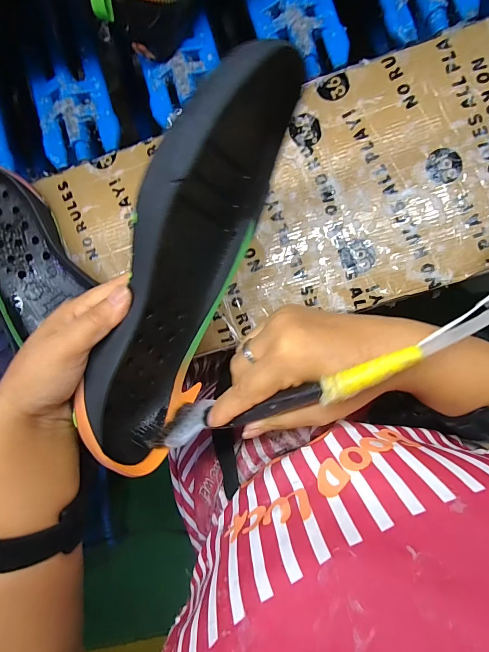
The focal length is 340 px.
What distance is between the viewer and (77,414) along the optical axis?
222 mm

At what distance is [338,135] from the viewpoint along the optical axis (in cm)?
33.1

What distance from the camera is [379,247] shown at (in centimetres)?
32.5

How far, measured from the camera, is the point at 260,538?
18.7 centimetres

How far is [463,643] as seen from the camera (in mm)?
121

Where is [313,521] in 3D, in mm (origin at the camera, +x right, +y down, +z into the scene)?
(37, 102, 177)

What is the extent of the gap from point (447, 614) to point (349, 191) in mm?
316

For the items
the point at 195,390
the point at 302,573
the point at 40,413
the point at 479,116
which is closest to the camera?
the point at 302,573

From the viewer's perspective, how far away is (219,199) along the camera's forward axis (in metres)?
0.252

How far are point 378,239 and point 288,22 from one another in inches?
10.82

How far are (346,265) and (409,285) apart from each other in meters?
0.062

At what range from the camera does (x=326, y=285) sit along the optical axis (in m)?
0.331

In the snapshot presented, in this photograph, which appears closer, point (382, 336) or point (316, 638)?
point (316, 638)

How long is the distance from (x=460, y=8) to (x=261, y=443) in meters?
0.506

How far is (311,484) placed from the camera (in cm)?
19.9

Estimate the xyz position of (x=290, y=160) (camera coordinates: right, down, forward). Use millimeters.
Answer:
(46, -167, 336)

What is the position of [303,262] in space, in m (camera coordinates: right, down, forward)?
(0.059, -0.064, 0.335)

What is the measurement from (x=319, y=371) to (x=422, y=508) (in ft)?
0.258

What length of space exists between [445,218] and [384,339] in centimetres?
20.0

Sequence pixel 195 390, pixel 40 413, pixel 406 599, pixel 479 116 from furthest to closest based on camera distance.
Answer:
pixel 479 116
pixel 195 390
pixel 40 413
pixel 406 599

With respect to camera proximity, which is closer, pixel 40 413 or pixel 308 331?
pixel 308 331

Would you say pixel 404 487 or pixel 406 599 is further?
pixel 404 487

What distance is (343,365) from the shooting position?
0.182 m
